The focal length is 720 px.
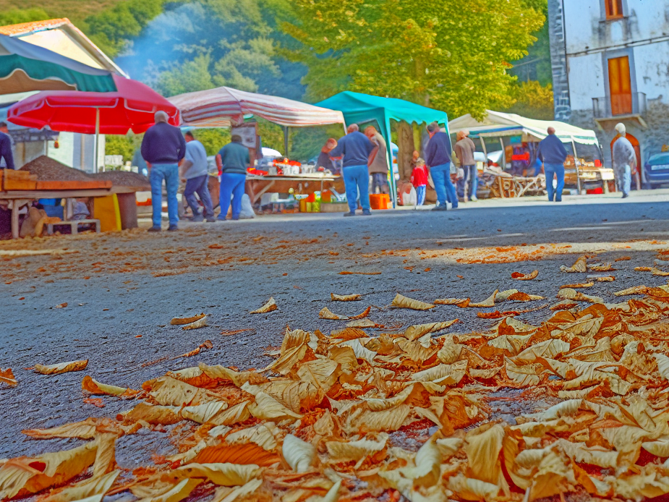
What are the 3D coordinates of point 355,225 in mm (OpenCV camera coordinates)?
(305, -374, 10471)

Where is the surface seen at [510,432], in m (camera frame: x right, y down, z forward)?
(0.37, 0.38, 1.52)

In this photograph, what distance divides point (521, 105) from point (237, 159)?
37.2 m

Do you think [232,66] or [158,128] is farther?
[232,66]

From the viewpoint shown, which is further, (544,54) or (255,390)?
(544,54)

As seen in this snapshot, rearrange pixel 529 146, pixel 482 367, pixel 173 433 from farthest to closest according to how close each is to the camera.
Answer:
pixel 529 146 > pixel 482 367 > pixel 173 433

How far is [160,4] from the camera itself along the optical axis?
193ft

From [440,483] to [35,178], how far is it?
913cm

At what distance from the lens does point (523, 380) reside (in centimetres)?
205

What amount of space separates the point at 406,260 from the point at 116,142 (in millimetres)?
36978

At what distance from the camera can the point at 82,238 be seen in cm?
963

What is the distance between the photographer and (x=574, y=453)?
146cm

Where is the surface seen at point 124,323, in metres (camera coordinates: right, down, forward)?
(-1.01, 0.35, 3.44)

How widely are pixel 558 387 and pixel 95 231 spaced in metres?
9.82

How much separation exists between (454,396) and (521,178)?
74.1ft

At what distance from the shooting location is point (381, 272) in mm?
4913

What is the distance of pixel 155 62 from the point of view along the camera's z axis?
53775mm

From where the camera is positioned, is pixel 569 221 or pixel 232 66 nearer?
pixel 569 221

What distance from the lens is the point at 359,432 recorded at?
169cm

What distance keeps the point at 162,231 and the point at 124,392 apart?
8.73m

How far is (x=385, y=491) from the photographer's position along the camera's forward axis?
4.53 feet

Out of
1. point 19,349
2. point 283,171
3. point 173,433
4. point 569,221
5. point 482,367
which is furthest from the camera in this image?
point 283,171

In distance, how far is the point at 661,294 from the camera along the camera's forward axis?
3.33 m
